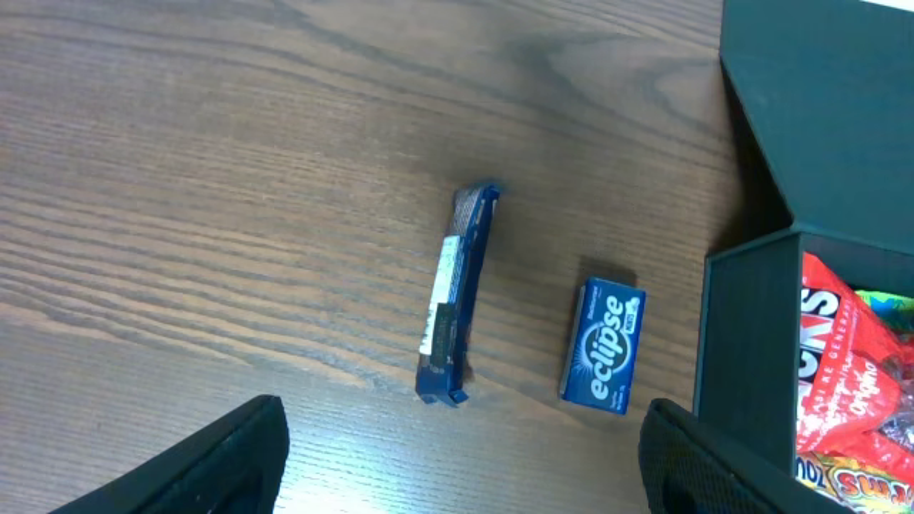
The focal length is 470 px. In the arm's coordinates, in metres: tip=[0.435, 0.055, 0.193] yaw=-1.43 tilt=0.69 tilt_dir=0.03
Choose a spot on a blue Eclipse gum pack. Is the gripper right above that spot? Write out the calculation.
Blue Eclipse gum pack: pixel (594, 386)
Where the gripper would land: (430, 386)
Gap right in the image ≈ 0.097 m
Gap up in the image ≈ 0.000 m
Image right, in the arm's axes = (cos(yaw), sin(yaw)) = (cos(-1.43), sin(-1.43)) = (0.140, -0.990)
Image up, in the arm's axes = (-sin(yaw), cos(yaw)) = (0.990, 0.140)
Move = gap right × image right + gap up × image up = 0.097 × (0.140, -0.990) + 0.000 × (0.990, 0.140) = (0.014, -0.096) m
New position = tip + move = (0.435, 0.055) + (0.014, -0.096) = (0.449, -0.041) m
Length of the move = √(0.014² + (-0.096)²) = 0.097 m
Lined up (within 0.02 m)? 0.097 ≥ 0.02, so no
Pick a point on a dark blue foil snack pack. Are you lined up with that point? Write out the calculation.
Dark blue foil snack pack: pixel (443, 349)
Where the gripper would land: (430, 386)
Gap right in the image ≈ 0.007 m
Gap up in the image ≈ 0.021 m
Image right, in the arm's axes = (cos(yaw), sin(yaw)) = (cos(-1.43), sin(-1.43)) = (0.140, -0.990)
Image up, in the arm's axes = (-sin(yaw), cos(yaw)) = (0.990, 0.140)
Move = gap right × image right + gap up × image up = 0.007 × (0.140, -0.990) + 0.021 × (0.990, 0.140) = (0.022, -0.004) m
New position = tip + move = (0.435, 0.055) + (0.022, -0.004) = (0.457, 0.051) m
Length of the move = √(0.022² + (-0.004)²) = 0.022 m
Lined up (within 0.02 m)? 0.022 ≥ 0.02, so no
